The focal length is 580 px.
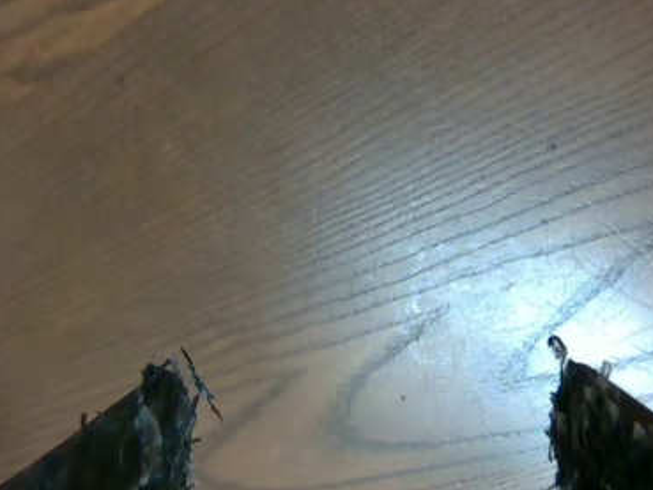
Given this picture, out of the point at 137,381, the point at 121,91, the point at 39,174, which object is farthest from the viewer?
the point at 137,381

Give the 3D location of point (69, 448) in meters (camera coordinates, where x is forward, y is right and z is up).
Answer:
(0.072, -0.031, -0.024)

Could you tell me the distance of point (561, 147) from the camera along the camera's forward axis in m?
0.23

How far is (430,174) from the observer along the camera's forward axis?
24.2cm

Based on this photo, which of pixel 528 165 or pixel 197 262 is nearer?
pixel 528 165

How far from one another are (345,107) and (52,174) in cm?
14.9

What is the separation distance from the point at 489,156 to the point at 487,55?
1.60 inches

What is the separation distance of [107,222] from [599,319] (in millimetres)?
235

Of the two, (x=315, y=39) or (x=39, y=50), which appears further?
(x=39, y=50)

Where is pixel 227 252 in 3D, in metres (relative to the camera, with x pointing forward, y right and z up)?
(0.278, -0.047, -0.003)

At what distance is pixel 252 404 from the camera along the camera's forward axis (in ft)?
1.02

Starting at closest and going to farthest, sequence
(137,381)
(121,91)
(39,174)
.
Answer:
(121,91), (39,174), (137,381)

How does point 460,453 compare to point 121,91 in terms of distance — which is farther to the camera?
point 460,453

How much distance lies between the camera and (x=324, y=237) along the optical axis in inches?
10.41

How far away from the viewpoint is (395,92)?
232 millimetres

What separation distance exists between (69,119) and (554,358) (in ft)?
0.82

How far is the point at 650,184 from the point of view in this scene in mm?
224

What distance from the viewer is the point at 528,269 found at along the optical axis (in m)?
0.25

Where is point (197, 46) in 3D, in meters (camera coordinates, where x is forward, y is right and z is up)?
(0.243, -0.055, 0.084)

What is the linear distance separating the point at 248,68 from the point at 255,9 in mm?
24

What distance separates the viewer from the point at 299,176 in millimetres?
255

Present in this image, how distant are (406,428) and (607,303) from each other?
118mm

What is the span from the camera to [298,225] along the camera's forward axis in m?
0.27
